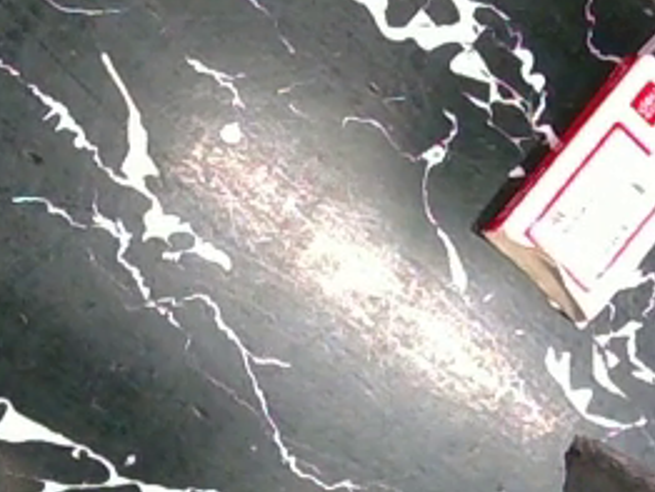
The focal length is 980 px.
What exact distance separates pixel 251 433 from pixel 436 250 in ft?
0.241

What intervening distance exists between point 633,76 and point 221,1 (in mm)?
118

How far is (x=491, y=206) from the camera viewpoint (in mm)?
285

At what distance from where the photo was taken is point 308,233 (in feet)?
0.890

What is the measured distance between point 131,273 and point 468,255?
0.315 ft

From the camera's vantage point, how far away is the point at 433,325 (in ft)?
0.919

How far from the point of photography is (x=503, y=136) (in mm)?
286

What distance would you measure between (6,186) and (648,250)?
18.6cm

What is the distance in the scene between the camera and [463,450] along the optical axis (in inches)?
11.13

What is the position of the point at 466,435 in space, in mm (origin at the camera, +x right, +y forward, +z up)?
(40, 283, -56)

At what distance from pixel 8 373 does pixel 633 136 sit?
185mm

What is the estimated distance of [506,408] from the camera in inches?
11.25

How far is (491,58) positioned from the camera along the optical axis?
0.934ft

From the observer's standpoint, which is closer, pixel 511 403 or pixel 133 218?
pixel 133 218

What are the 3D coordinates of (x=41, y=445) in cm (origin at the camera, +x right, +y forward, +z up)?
(-7.6, 25.3, -5.3)

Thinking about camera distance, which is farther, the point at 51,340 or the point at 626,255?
the point at 626,255

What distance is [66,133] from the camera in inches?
10.05

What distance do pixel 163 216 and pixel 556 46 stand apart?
0.123 meters

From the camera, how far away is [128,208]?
0.850 ft

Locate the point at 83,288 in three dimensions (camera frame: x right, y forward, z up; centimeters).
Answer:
(-6.5, 25.6, -1.1)

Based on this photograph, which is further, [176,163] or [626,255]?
[626,255]
